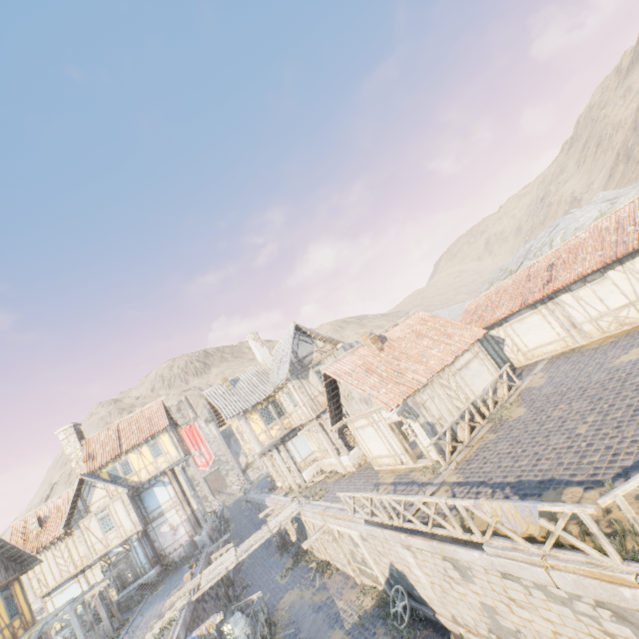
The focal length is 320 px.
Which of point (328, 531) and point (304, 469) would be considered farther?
point (304, 469)

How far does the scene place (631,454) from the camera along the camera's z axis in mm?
7352

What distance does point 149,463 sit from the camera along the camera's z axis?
2689 cm

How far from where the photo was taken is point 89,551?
23.9 metres

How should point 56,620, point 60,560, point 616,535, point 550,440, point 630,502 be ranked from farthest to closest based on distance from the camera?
point 60,560, point 56,620, point 550,440, point 630,502, point 616,535

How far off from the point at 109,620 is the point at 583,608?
2540 centimetres

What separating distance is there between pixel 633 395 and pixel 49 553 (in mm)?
37024

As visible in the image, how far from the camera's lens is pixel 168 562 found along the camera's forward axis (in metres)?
25.2

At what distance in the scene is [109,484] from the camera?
2497 cm

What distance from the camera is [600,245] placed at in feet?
46.3

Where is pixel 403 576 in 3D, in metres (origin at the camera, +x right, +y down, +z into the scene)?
(3.02, 9.20, 11.44)

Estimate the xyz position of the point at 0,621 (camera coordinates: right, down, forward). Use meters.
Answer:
(-16.61, 15.73, 16.64)

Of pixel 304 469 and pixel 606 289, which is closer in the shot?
pixel 606 289

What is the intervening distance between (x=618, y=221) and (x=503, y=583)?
15477 mm

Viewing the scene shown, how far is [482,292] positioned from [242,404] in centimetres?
2526

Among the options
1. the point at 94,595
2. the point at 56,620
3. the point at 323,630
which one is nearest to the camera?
the point at 323,630

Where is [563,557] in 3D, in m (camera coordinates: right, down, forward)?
(4.48, 4.37, 5.86)

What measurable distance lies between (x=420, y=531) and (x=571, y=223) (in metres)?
29.4

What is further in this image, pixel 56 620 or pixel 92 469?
pixel 92 469

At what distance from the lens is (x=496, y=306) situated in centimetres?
1870

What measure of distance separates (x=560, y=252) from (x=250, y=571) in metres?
30.1

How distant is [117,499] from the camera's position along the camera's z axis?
25.2 m

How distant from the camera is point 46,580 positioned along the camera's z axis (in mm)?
23953
